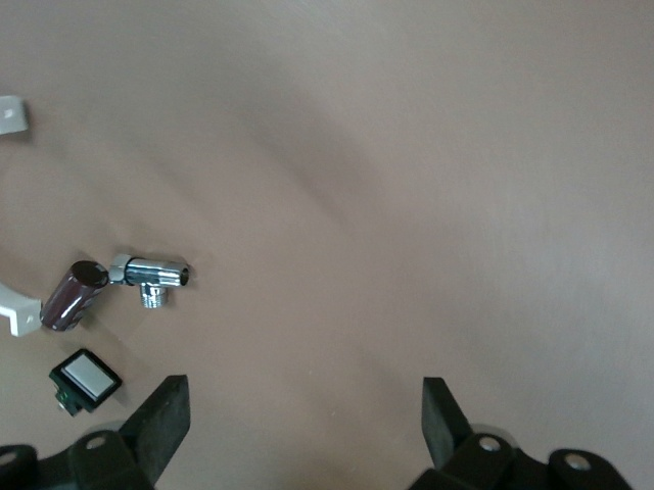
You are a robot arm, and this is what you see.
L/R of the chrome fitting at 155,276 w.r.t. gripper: left
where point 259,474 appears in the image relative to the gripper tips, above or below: below
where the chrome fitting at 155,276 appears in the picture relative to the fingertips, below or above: above
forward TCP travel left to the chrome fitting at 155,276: 144 mm
